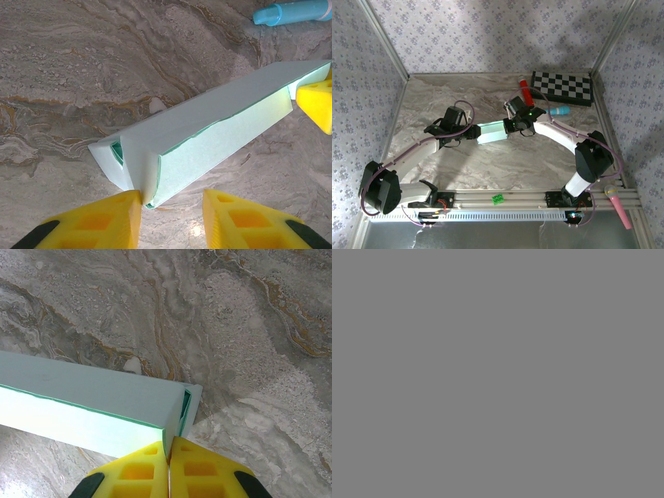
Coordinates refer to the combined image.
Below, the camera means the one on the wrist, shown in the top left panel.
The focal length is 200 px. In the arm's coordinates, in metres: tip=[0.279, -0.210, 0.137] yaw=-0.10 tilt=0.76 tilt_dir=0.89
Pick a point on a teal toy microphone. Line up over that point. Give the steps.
Teal toy microphone: at (296, 11)
Going straight down, the gripper lands at: (118, 180)
Gap right in the image ~ 0.270 m
Gap up in the image ~ 0.253 m
Image right, in the arm's axes = (cos(yaw), sin(yaw)) = (cos(-0.10), sin(-0.10)) = (0.995, -0.100)
Image up, in the arm's axes = (-sin(yaw), cos(yaw)) = (0.100, 0.995)
Move = gap right * image right + gap up * image up = 0.270 * (0.995, -0.100) + 0.253 * (0.100, 0.995) = (0.294, 0.225) m
Goal = tip + move = (0.279, -0.210) + (0.294, 0.225) = (0.573, 0.015) m
Distance to move = sqrt(0.294**2 + 0.225**2) = 0.370 m
Already lined up (within 0.02 m)? 0.370 >= 0.02, so no
